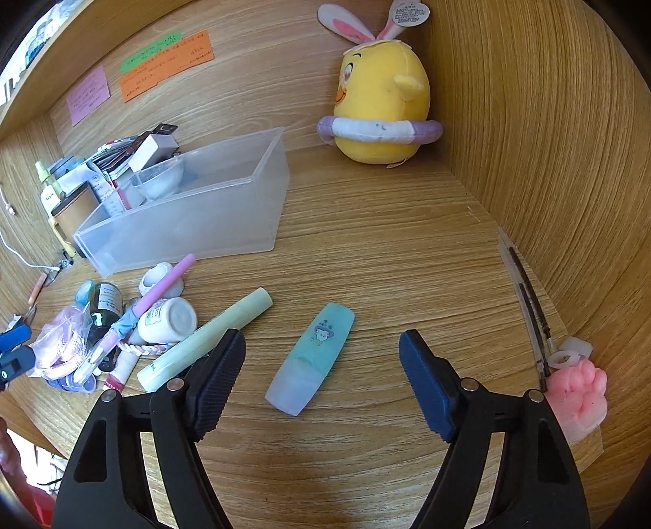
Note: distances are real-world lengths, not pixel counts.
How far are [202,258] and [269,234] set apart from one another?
0.08 metres

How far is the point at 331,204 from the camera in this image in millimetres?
263

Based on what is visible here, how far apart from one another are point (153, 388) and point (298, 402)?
0.09 m

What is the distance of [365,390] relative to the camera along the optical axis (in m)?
0.12

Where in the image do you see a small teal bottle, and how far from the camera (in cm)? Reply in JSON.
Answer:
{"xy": [313, 358], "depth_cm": 12.9}

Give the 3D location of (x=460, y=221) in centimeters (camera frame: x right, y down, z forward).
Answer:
(13.4, -4.7, 21.3)

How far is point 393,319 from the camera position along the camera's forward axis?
0.15 meters

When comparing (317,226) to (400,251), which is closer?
(400,251)

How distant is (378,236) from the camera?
0.21 metres

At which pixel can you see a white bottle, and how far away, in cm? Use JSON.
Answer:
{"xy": [169, 321], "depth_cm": 13.4}

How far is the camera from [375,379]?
12.8cm

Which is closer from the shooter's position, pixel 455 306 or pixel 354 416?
pixel 354 416

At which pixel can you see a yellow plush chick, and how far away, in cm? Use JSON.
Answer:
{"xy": [379, 97], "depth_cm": 22.1}

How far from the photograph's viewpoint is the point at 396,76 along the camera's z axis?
0.575ft

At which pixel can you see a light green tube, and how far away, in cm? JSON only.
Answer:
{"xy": [203, 341], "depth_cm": 14.0}

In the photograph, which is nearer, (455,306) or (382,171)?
(455,306)

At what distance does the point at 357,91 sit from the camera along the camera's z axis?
22.9 cm

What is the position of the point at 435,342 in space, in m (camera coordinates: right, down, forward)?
(0.069, 0.043, 0.137)

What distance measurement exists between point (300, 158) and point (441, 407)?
0.40 meters

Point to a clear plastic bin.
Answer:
(170, 203)

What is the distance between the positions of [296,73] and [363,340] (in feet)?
1.32

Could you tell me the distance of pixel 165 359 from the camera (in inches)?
4.94

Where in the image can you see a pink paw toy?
(577,395)
